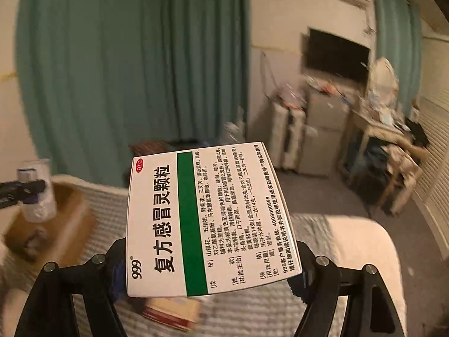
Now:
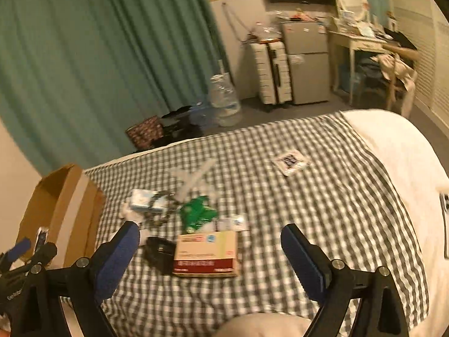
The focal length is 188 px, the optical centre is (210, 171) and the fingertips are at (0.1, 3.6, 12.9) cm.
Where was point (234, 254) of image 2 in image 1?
[191, 318]
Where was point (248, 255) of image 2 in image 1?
[202, 321]
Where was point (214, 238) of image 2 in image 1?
[181, 301]
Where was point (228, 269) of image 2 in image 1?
[184, 326]
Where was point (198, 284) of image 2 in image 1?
[159, 328]
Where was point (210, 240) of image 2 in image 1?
[178, 302]
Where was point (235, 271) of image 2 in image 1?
[189, 329]
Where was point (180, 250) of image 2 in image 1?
[152, 301]
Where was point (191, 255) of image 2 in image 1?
[159, 307]
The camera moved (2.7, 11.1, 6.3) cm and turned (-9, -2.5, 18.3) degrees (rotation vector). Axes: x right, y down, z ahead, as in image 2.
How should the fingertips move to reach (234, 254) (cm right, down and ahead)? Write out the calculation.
Same point in image 1: (191, 318)
Lens distortion: too large to triangulate
Depth by eye ≈ 25.9 cm
Right of the camera ≈ 3.5 cm
Down from the camera ≈ 12.5 cm
Offset = (right, down, depth) - fingertips = (3.5, 12.5, 25.9) - (0.1, 3.6, 12.9) = (3.4, 8.9, 13.0) cm
Would the fingertips close on that exact spot? no
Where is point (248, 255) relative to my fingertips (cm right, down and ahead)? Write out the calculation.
Same point in image 1: (202, 321)
Lens distortion: too large to triangulate
Depth by eye ≈ 27.6 cm
Right of the camera ≈ 6.1 cm
Down from the camera ≈ 13.5 cm
Offset = (right, down, depth) - fingertips = (6.1, 13.5, 27.6) - (0.1, 3.6, 12.9) = (6.0, 9.9, 14.7) cm
Would the fingertips close on that exact spot? no
